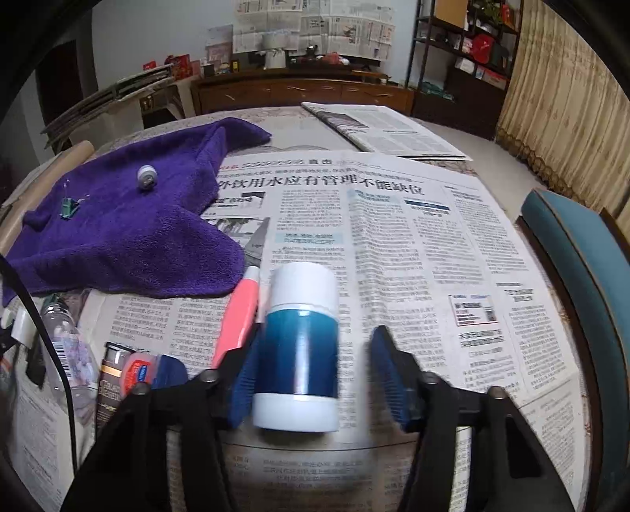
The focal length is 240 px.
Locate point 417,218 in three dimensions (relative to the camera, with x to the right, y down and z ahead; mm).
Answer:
(84, -43, 193)

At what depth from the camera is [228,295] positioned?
0.463 feet

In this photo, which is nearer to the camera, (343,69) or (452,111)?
(343,69)

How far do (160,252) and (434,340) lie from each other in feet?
0.561

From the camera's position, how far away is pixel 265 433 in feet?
0.310

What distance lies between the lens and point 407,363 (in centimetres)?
8.3

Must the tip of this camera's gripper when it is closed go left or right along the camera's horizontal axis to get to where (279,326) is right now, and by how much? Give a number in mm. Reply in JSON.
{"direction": "left", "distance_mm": 18}

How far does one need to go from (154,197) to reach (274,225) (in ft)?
0.463

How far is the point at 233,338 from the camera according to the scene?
113mm

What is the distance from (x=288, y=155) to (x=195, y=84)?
205.0 cm

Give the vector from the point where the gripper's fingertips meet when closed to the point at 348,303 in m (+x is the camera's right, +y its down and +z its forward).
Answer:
(0.016, -0.016, 0.012)

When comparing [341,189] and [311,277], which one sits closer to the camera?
[311,277]

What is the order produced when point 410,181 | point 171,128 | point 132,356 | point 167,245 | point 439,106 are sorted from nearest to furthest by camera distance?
point 132,356
point 167,245
point 410,181
point 171,128
point 439,106

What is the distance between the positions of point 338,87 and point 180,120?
165.4cm

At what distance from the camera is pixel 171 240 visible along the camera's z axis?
0.415 feet

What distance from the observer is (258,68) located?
139.1cm

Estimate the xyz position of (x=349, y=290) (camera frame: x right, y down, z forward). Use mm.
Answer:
(18, 13, 147)

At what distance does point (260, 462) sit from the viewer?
0.278ft

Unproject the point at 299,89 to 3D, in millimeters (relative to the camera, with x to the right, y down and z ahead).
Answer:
(-157, -1418, 1532)

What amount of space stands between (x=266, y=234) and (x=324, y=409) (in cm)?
12.9

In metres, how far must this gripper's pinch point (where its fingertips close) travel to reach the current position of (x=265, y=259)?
0.064

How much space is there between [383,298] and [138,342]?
0.156 meters

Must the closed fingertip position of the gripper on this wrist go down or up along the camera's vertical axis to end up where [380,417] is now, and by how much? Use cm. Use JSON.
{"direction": "down", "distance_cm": 3.7}

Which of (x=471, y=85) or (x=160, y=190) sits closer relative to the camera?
(x=160, y=190)

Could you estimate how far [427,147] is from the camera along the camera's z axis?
11.91 inches

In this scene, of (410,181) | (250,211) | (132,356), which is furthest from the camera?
(410,181)

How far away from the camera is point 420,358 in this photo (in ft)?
0.390
